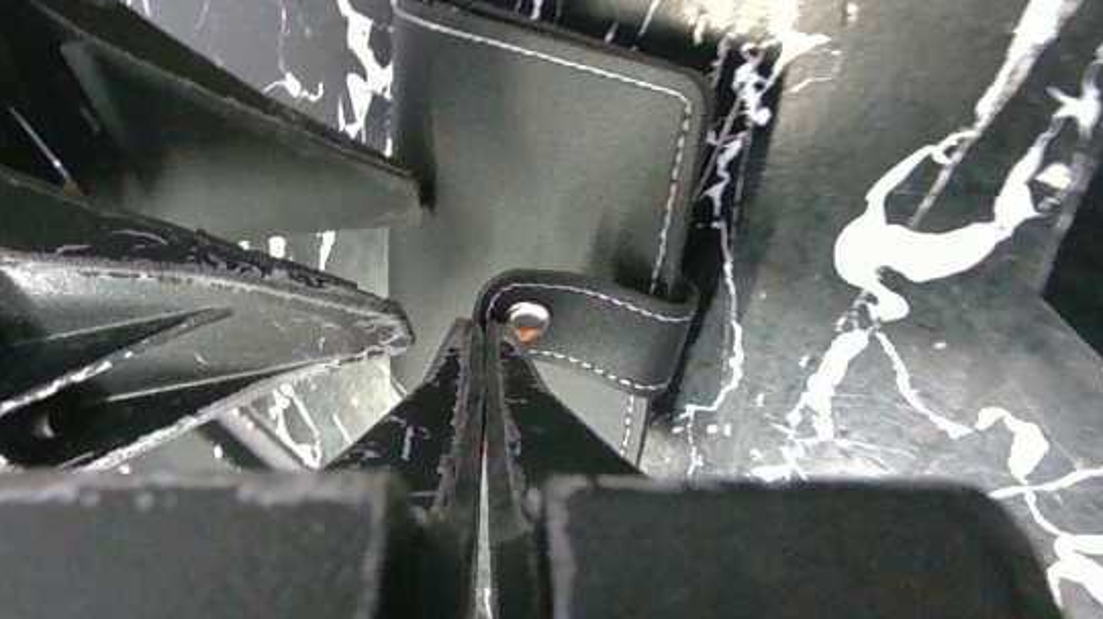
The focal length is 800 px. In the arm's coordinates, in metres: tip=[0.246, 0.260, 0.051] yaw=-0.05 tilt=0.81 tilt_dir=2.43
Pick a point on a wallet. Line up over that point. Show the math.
Wallet: at (550, 141)
Where the gripper would land: (486, 341)
Gap right in the picture ~ -0.005 m (measured in the arm's xy plane; from this camera angle, the point appears right of the landing spot)
Gap up in the picture ~ 0.032 m
Picture right, in the arm's axes = (cos(yaw), sin(yaw)) = (cos(-0.05), sin(-0.05)) = (0.999, -0.050)
Picture up, in the arm's axes = (-sin(yaw), cos(yaw)) = (0.050, 0.999)
Move = gap right * picture right + gap up * picture up = -0.005 * (0.999, -0.050) + 0.032 * (0.050, 0.999) = (-0.003, 0.032) m
New position = tip + move = (0.246, 0.260) + (-0.003, 0.032) = (0.243, 0.292) m
Length of the move = sqrt((-0.003)**2 + 0.032**2) = 0.032 m
Already lined up (within 0.02 m)? 0.032 >= 0.02, so no
